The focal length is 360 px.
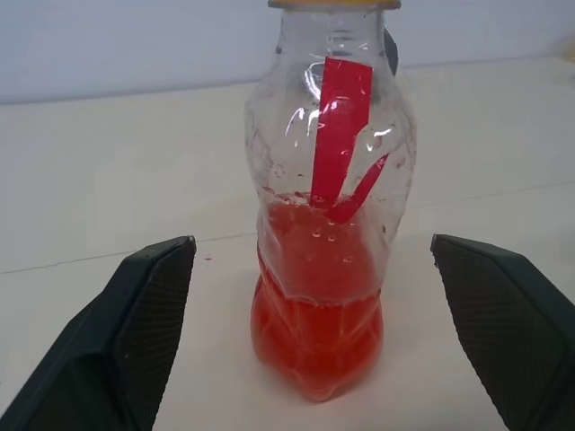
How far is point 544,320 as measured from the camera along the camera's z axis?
0.199 feet

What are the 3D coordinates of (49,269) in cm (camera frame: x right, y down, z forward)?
(-15.3, 3.4, 22.7)

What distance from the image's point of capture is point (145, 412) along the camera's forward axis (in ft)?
0.22

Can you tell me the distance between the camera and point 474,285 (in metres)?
0.08

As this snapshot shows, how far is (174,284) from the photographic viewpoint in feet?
0.28

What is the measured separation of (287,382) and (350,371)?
0.109 feet

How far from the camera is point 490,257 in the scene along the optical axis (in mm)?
77

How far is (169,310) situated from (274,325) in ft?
0.24

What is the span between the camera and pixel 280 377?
0.16 meters

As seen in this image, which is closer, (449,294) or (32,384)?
(32,384)

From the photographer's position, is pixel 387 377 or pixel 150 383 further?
pixel 387 377

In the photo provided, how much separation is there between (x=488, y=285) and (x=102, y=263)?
22.5cm

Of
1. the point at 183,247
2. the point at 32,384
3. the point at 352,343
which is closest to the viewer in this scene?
the point at 32,384

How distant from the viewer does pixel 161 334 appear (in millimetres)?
75

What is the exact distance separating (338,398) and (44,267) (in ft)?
0.66

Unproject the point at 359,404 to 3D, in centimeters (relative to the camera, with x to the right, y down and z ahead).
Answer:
(3.2, 8.1, 15.3)

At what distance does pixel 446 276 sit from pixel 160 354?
75 mm

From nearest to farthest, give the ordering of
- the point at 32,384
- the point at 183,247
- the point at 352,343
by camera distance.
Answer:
the point at 32,384
the point at 183,247
the point at 352,343

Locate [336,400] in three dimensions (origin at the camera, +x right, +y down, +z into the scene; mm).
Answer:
(22, 81, 155)

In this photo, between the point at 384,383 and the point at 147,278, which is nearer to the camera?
the point at 147,278

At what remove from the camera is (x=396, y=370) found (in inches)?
6.41

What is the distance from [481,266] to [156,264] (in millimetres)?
72

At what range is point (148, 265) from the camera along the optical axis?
7.5 centimetres
